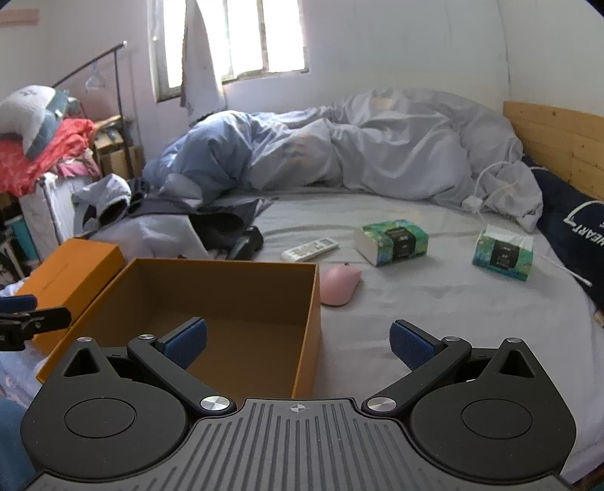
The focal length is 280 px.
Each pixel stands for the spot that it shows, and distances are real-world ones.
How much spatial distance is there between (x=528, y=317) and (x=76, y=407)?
50.1cm

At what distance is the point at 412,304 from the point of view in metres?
0.401

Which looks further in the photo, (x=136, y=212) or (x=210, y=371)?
(x=136, y=212)

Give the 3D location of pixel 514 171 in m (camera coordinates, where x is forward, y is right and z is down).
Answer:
(0.671, 0.681, -0.262)

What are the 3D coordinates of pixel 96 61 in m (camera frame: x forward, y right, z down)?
(1.012, -1.137, -1.091)

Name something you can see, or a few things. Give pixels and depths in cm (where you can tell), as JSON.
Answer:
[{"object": "pink mouse", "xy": [340, 283], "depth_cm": 43.6}, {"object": "white remote", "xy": [310, 249], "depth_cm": 55.0}, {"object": "dark pillow", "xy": [574, 234]}, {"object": "white charger cable", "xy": [472, 203]}]

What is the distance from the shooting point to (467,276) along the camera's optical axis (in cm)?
44.1

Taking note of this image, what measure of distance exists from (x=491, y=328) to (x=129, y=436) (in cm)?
42.7

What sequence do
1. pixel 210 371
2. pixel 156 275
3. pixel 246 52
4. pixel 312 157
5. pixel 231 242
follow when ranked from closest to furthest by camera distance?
pixel 210 371 < pixel 156 275 < pixel 231 242 < pixel 312 157 < pixel 246 52

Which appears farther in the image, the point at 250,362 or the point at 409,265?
the point at 409,265

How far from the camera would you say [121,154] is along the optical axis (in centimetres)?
122.9

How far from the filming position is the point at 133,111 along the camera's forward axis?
1304 millimetres

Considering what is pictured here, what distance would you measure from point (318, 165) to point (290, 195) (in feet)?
0.438

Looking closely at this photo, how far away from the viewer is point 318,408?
2.23 inches

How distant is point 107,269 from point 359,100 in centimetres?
106.8

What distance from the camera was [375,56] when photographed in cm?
104.1

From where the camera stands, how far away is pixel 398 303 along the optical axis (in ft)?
1.334

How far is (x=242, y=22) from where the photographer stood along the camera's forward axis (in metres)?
1.090
